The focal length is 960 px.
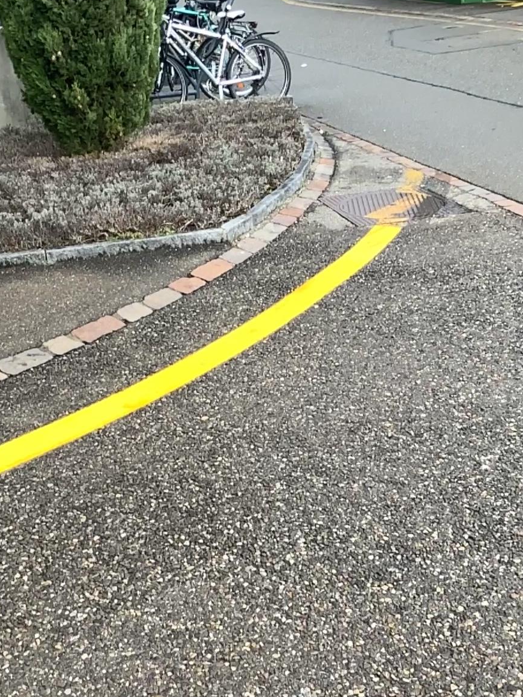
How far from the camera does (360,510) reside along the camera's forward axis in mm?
2710

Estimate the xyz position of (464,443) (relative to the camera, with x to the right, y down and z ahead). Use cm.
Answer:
(64, 30, 304)

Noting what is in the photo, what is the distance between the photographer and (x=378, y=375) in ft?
11.6

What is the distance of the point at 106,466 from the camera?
3029mm

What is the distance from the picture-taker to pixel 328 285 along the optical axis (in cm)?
437

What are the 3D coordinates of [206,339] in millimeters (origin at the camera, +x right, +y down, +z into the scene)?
(-223, -37, 3903)

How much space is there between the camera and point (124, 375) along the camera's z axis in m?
3.62

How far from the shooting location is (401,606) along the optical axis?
2.30 m

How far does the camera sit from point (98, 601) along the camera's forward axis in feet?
7.79

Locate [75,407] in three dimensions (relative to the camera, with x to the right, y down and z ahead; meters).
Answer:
(-0.66, 0.21, 3.39)

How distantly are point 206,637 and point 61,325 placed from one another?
7.01ft

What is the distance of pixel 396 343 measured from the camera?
3.79 m

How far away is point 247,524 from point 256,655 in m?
0.55

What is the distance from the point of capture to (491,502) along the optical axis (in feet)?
8.92
